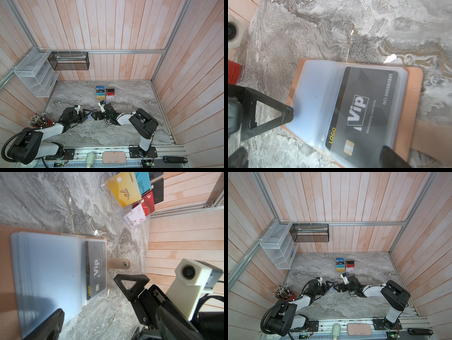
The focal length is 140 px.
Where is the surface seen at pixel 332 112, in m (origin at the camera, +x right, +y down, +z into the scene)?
(-0.010, 0.030, 0.156)

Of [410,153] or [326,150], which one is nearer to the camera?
[410,153]

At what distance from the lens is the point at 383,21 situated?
6.64 inches

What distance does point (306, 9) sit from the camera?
0.848 ft

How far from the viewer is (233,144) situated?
0.26 meters

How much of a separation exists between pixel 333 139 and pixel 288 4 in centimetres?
30.1

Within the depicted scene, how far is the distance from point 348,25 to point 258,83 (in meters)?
0.22

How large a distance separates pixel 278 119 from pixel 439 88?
164 mm

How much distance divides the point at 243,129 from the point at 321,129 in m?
0.10

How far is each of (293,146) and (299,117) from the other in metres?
0.04

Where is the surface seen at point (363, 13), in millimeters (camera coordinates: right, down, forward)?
(30, -88, 186)

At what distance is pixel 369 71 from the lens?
0.487 ft

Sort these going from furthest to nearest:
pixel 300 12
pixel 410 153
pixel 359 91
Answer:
pixel 300 12 > pixel 359 91 > pixel 410 153

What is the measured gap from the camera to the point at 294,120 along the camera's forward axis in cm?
17.9

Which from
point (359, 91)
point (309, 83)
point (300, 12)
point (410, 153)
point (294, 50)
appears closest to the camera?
point (410, 153)

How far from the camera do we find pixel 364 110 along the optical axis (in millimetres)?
140

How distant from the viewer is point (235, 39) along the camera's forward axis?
5.49 inches

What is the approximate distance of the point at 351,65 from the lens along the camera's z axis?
0.528 feet

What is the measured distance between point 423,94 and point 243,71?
398 millimetres

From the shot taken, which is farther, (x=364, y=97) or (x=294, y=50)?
(x=294, y=50)

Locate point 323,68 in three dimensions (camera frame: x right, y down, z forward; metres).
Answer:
(-0.023, -0.019, 0.174)

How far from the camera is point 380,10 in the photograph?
0.17 metres
